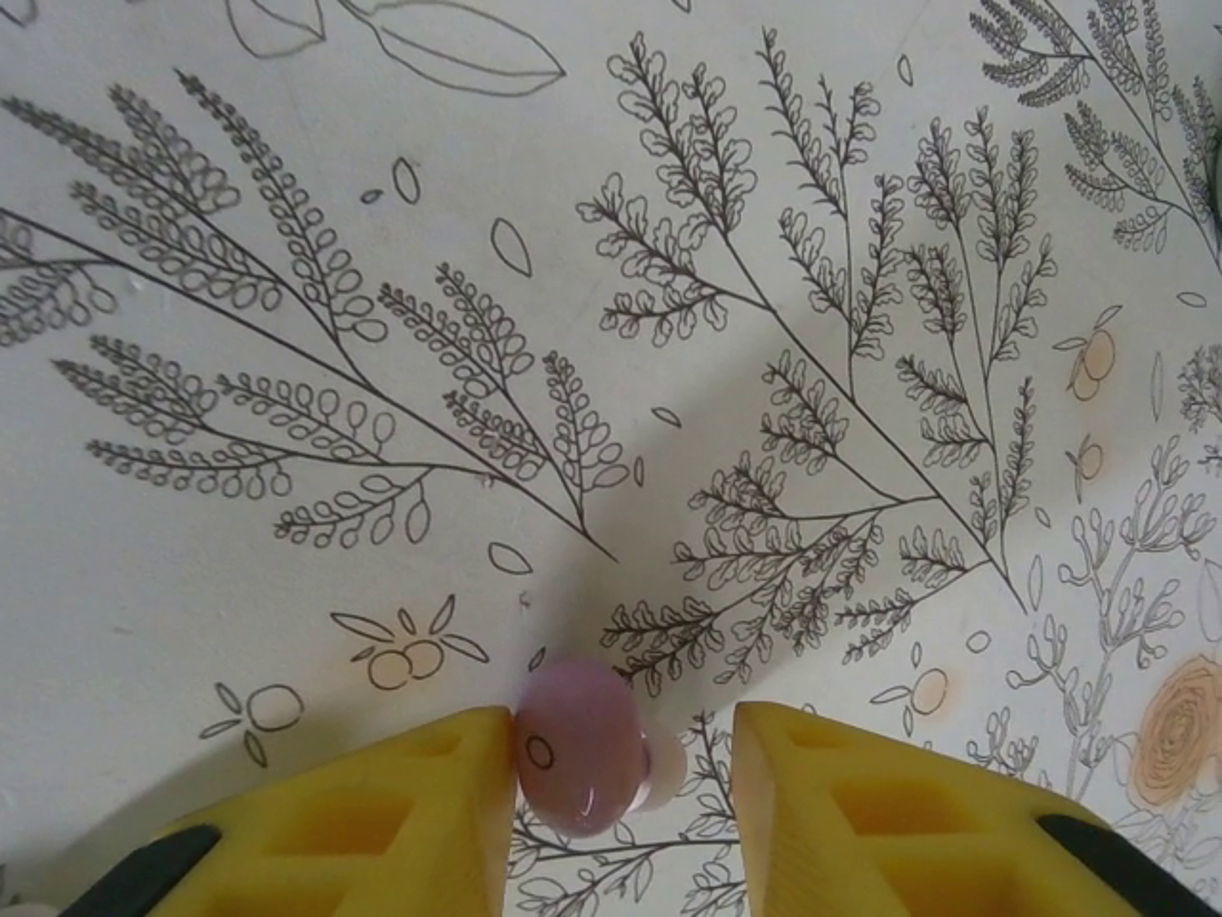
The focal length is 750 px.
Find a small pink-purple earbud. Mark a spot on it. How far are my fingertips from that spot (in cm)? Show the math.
Where the fingertips would meet: pixel (626, 742), depth ~ 9.3 cm
Small pink-purple earbud: pixel (596, 765), depth ~ 8.6 cm
Forward = object depth - fingertip depth = 8.6 - 9.3 = -0.7 cm
Right of the fingertips ~ -0.3 cm
Down from the fingertips ~ 0.0 cm
Straight-line distance = sqrt(forward**2 + right**2 + down**2) = sqrt((-0.7)**2 + (-0.3)**2 + 0.0**2) = 0.8 cm
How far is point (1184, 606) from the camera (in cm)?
17.0
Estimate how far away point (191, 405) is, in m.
0.073
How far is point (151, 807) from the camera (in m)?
0.079
